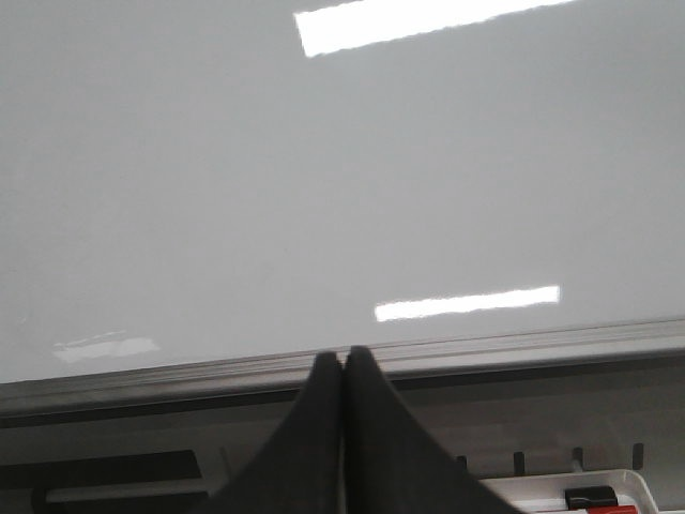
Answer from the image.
The spot at (61, 46) is at a depth of 36.9 centimeters.
The picture puts the spot at (50, 390) at a depth of 33.6 centimeters.
In this image, the depth of the spot at (485, 121) is roughly 31.3 centimeters.
Of the spot at (572, 224) and the spot at (35, 274), the more distant from the viewpoint is the spot at (35, 274).
Judging by eye, the spot at (543, 337) is 29.4 centimeters from the camera.
The spot at (52, 484) is at a depth of 41.3 centimeters.
The Euclidean distance from the spot at (50, 390) to the spot at (35, 274) measures 7.7 centimeters.
